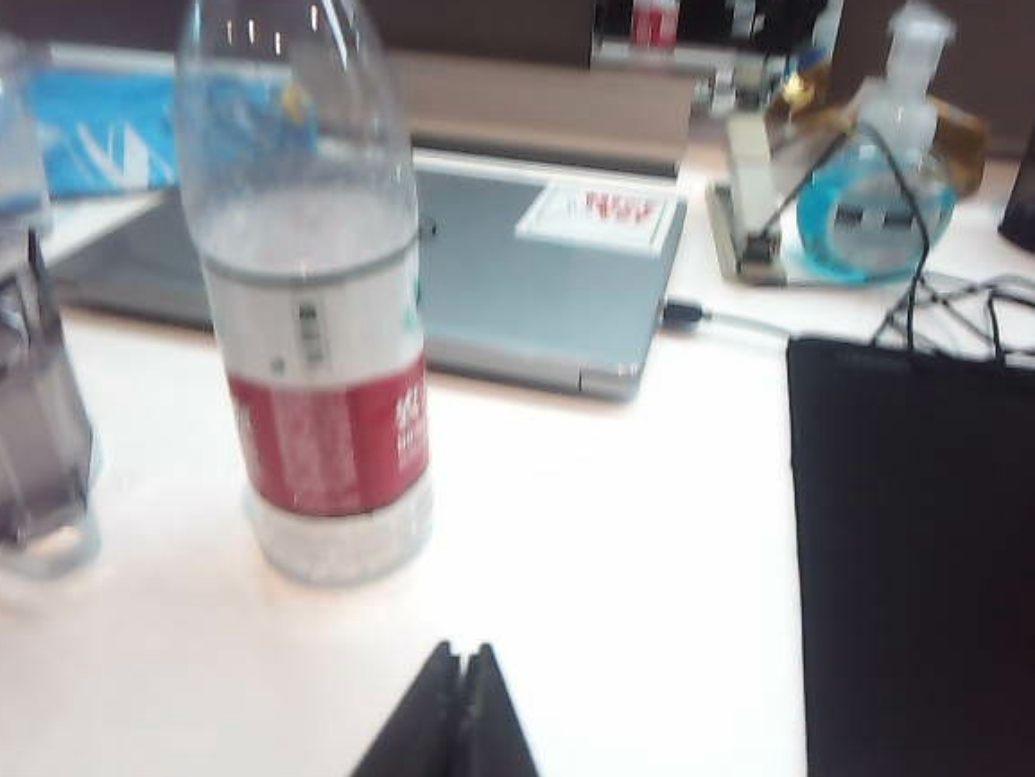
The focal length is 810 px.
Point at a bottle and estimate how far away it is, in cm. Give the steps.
Position in the image: (311, 273)
Endpoints: (201, 265), (418, 244)
Apparent span = sqrt((418 - 201)^2 + (265 - 244)^2) = 218 px
Actual span ≈ 5.9 cm
Distance from the camera = focal length * actual span / apparent span = 810 * 5.9 / 218 = 21.9 cm
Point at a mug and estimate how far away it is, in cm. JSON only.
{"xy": [18, 408], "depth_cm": 25.7}
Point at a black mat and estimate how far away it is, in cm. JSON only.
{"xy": [953, 558], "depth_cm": 30.4}
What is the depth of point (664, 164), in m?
0.668
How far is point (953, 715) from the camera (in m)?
0.249
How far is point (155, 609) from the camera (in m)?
0.276
